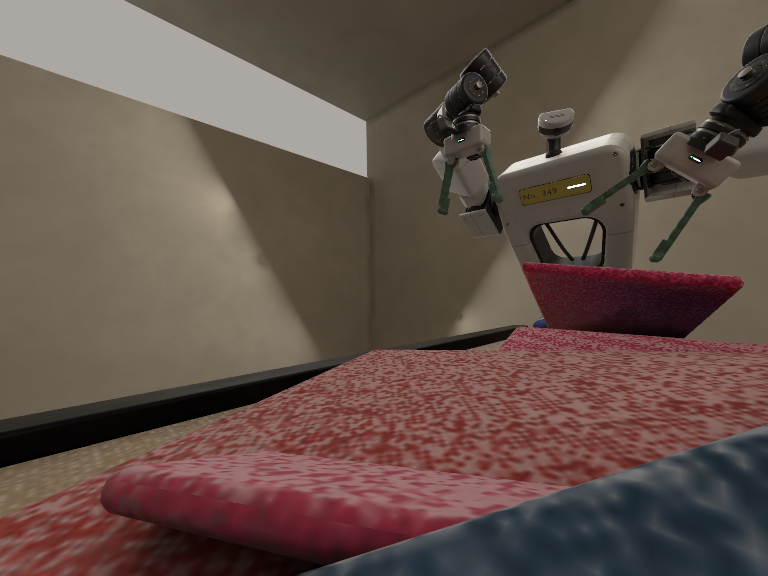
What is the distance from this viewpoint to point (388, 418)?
140 millimetres

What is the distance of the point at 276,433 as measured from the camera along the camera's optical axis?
5.38 inches

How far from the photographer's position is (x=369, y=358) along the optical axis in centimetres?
25.9

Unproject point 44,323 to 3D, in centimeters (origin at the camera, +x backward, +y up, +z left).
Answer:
(-158.5, -17.5, 167.4)

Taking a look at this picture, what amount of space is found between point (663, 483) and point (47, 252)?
91.41 inches

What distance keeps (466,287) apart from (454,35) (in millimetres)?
1720

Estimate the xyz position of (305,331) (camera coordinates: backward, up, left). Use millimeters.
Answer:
(-2620, -355, 640)

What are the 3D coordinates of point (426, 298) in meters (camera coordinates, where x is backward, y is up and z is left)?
(-2.675, -0.087, -0.354)

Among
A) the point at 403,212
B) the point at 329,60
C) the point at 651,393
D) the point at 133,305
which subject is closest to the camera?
the point at 651,393

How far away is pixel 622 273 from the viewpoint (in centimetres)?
25.4

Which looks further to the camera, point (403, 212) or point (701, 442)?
point (403, 212)

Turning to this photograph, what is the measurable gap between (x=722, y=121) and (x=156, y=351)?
2.42 m

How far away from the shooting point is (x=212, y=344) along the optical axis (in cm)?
212.2

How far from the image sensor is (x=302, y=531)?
0.06 meters

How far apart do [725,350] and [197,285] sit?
234.4 centimetres

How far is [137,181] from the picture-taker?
1.86m

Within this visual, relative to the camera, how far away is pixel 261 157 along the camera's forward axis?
2398mm

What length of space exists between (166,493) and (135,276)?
225.1 centimetres

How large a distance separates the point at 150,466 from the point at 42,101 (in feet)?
8.01

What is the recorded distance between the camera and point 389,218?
9.774ft

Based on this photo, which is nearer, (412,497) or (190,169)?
(412,497)

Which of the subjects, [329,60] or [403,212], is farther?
[403,212]

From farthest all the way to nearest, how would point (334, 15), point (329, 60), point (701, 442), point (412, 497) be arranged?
point (329, 60) > point (334, 15) > point (701, 442) > point (412, 497)
